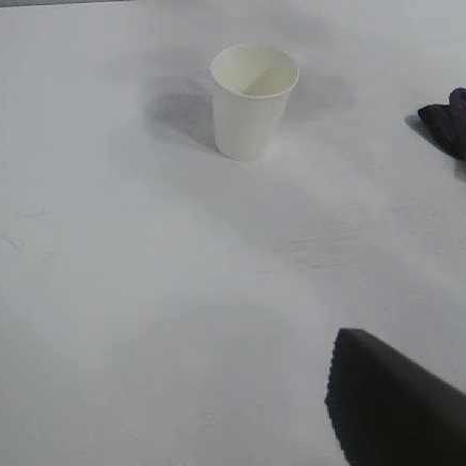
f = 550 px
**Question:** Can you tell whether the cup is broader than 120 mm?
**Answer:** No.

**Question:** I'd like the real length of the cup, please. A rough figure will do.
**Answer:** About 97 mm.

